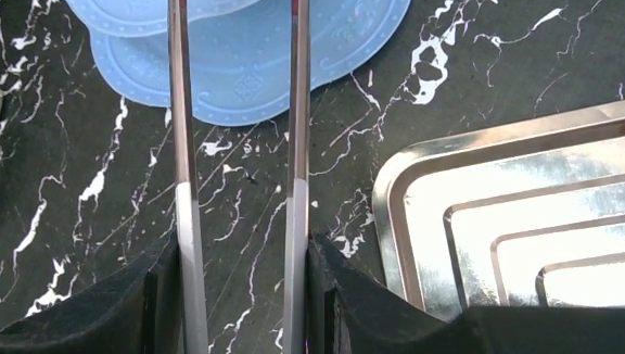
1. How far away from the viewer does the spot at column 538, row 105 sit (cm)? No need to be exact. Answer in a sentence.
The spot at column 538, row 105 has a depth from the camera of 29cm.
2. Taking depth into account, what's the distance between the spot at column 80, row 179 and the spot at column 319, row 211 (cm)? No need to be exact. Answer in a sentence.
Measured in 3D, the distance from the spot at column 80, row 179 to the spot at column 319, row 211 is 19cm.
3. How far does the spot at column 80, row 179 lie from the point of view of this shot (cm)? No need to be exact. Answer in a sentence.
The picture puts the spot at column 80, row 179 at a depth of 34cm.
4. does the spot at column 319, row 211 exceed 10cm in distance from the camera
Yes.
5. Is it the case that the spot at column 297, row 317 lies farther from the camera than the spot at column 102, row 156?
No.
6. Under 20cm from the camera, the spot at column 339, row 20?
No.
